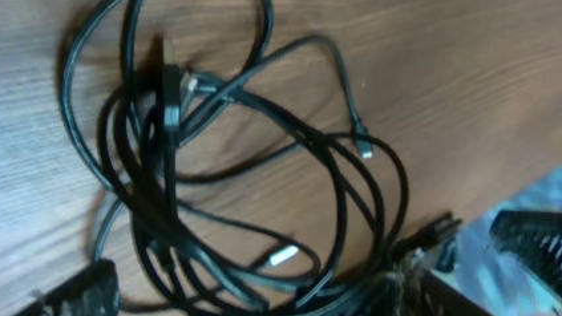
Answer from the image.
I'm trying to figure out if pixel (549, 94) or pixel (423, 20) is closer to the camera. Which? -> pixel (423, 20)
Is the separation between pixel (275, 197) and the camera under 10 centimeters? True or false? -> false
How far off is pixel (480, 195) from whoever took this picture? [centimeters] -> approx. 58.4 centimeters
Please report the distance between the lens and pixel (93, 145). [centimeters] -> approx. 20.4 centimeters
